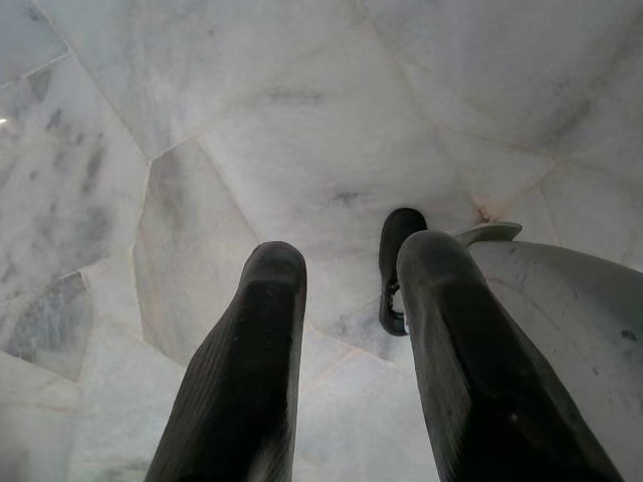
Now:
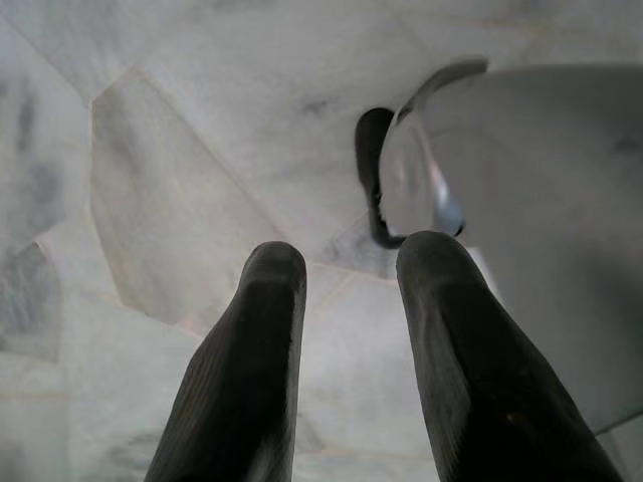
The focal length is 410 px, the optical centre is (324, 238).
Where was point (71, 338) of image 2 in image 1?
[93, 363]
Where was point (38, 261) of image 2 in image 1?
[79, 290]
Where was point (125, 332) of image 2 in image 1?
[141, 366]
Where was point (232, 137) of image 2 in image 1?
[268, 210]
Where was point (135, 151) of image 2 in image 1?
[180, 208]
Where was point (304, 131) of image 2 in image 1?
[333, 216]
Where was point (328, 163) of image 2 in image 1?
[349, 247]
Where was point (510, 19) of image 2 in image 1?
[534, 148]
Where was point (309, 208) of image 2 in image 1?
[327, 284]
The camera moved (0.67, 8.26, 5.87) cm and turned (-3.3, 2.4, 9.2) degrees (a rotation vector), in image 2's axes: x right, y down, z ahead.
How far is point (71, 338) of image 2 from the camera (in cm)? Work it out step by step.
Same point in image 1: (93, 363)
Lens distortion: small
With the camera's turn undone = (93, 363) rotated by (3.3, -2.4, -9.2) degrees = (96, 377)
Parallax in y = 377 − 338 = 39 px
Pixels from centre = 377 − 238 = 139 px
Depth = (focal length × move down − pixels from centre × move ahead) / parallax = (410 × 8.26 − 139 × 5.87) / 39 = (3386.6 − 815.93) / 39 = 2570.67 / 39 = 65.9 cm
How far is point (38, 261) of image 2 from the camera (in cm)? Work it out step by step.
Same point in image 1: (79, 290)
Lens distortion: small
With the camera's turn undone = (79, 290) rotated by (3.3, -2.4, -9.2) degrees = (67, 308)
Parallax in y = 308 − 261 = 47 px
Pixels from centre = 308 − 238 = 70 px
Depth = (focal length × move down − pixels from centre × move ahead) / parallax = (410 × 8.26 − 70 × 5.87) / 47 = (3386.6 − 410.9) / 47 = 2975.7 / 47 = 63.3 cm
